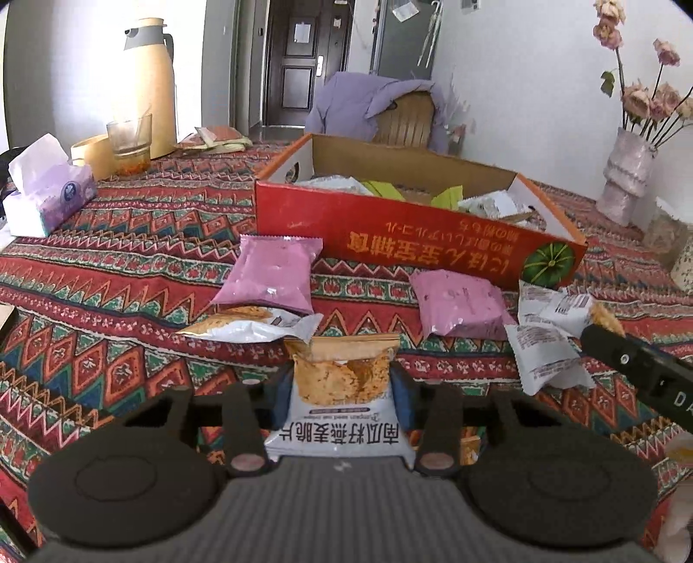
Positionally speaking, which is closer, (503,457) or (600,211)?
(503,457)

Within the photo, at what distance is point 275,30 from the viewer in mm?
3353

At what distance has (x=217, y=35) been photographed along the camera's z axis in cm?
207.4

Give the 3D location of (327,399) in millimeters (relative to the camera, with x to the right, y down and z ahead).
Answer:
(-7, 44, 123)

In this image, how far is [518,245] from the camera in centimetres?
26.3

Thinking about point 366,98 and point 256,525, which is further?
point 366,98

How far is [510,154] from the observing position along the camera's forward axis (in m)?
1.318

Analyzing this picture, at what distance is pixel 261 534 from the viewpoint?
39mm

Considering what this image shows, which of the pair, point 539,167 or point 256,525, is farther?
point 539,167

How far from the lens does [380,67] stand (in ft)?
8.105

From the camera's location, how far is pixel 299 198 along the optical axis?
0.867ft

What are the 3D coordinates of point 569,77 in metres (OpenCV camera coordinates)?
(0.853, -0.795, 0.796)

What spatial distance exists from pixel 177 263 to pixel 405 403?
0.247 meters

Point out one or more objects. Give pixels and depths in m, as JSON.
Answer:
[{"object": "wooden chair", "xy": [405, 118], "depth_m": 1.099}, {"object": "lilac garment", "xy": [351, 101], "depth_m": 1.076}]

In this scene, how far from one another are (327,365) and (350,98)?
1.201m

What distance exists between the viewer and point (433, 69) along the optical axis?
2.408m

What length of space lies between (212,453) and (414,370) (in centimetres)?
13.6

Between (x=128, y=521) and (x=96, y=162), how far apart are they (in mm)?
621
